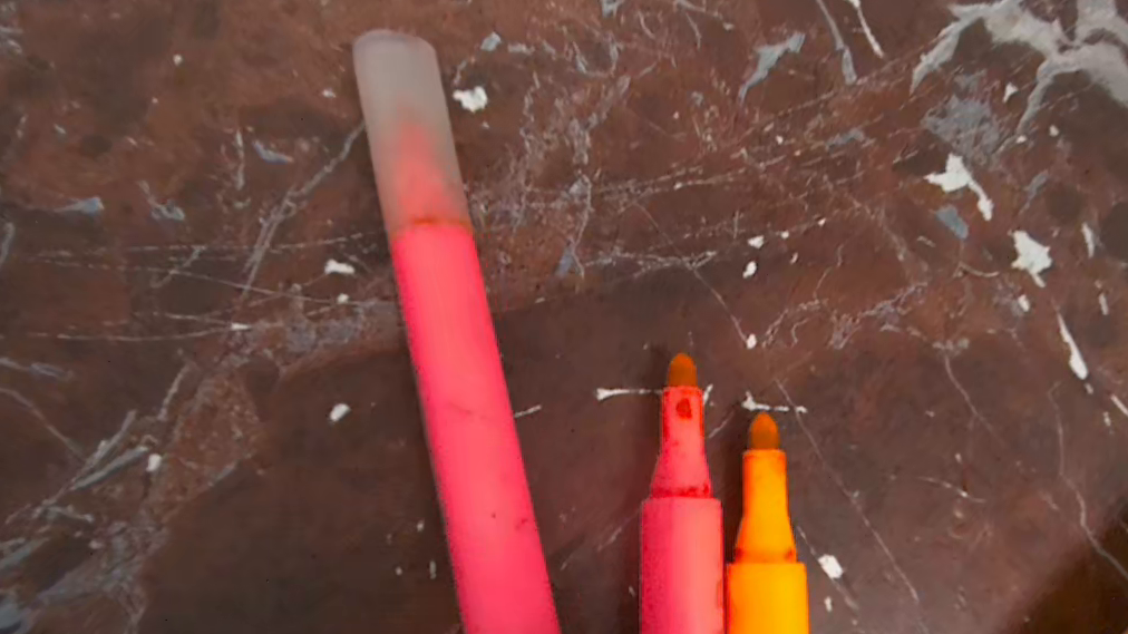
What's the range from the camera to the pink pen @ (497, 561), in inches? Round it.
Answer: 5in
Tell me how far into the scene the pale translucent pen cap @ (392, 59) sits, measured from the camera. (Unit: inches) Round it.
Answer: 6in
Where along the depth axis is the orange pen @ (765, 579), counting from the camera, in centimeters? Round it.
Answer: 13cm
